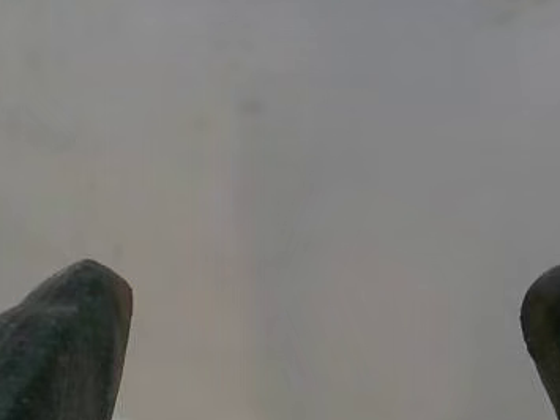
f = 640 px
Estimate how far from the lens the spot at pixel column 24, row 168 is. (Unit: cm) 88.5 cm
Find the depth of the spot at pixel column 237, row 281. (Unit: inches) 31.2 in
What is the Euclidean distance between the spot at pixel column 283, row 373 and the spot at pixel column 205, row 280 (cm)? 15.6 cm
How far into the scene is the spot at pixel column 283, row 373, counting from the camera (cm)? 81.0 cm
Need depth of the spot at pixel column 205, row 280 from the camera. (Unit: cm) 81.5 cm
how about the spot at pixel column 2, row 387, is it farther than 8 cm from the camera no
